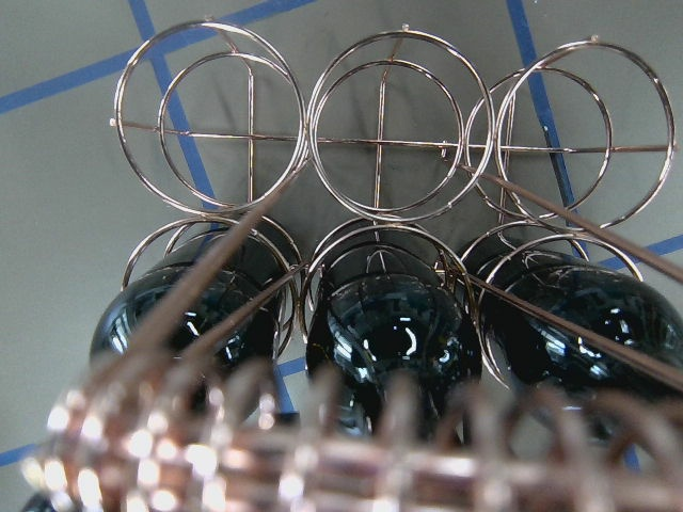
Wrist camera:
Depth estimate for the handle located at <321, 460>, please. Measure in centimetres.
11.2 cm
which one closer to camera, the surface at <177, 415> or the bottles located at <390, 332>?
The surface at <177, 415>
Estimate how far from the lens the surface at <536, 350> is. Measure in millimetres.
203 mm
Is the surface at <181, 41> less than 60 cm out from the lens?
Yes
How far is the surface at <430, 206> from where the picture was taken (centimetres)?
34.6 cm
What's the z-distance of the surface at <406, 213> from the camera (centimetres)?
34.6 cm
